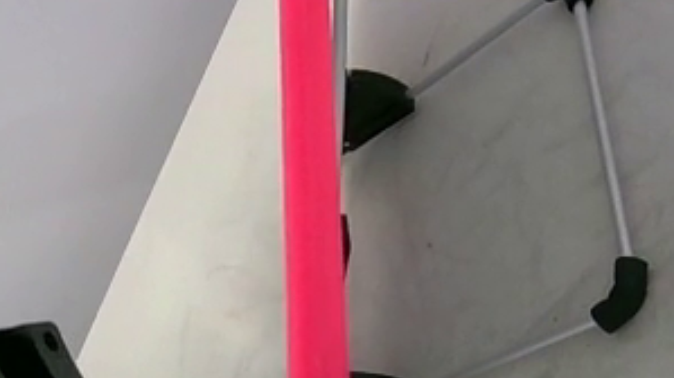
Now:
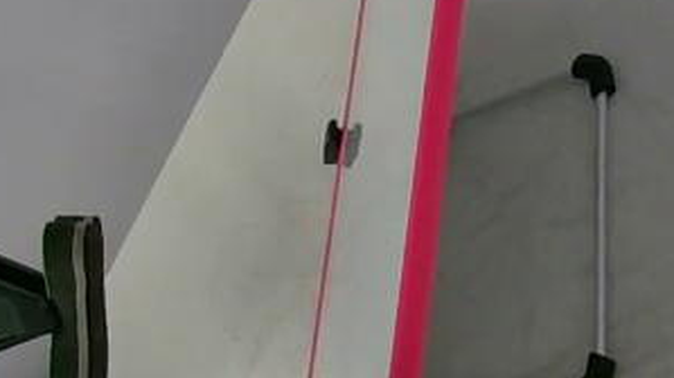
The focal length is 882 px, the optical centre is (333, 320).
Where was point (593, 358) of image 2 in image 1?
[621, 263]
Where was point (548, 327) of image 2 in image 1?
[560, 254]
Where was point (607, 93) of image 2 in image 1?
[585, 1]
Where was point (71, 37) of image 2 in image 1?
[25, 119]
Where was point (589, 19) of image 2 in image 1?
out of view
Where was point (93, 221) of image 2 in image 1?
moved
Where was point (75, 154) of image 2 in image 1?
[36, 245]
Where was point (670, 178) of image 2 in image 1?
out of view
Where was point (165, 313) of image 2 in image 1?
out of view
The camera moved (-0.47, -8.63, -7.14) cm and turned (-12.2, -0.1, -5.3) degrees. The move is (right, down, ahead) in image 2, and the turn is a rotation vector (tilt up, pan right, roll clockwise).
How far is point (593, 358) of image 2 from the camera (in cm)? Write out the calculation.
Match in image 1: (621, 263)
Lens distortion: small
Corrected for the turn = (621, 263) rotated by (12.2, 0.1, 5.3) degrees = (646, 97)
Shift in y = 97 - 358 = -261 px
Pixels from centre = 97 - 320 = -223 px
Depth = (focal length × move down - pixels from centre × move ahead) / shift = (882 × (-8.63) - (-223) × (-7.14)) / (-261) = (-7611.66 - 1592.22) / (-261) = -9203.88 / (-261) = 35.3 cm
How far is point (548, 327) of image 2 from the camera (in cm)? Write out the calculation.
Match in image 1: (560, 254)
Lens distortion: small
Corrected for the turn = (560, 254) rotated by (12.2, 0.1, 5.3) degrees = (584, 82)
Shift in y = 82 - 327 = -245 px
Pixels from centre = 82 - 320 = -238 px
Depth = (focal length × move down - pixels from centre × move ahead) / shift = (882 × (-8.63) - (-238) × (-7.14)) / (-245) = (-7611.66 - 1699.32) / (-245) = -9310.98 / (-245) = 38.0 cm
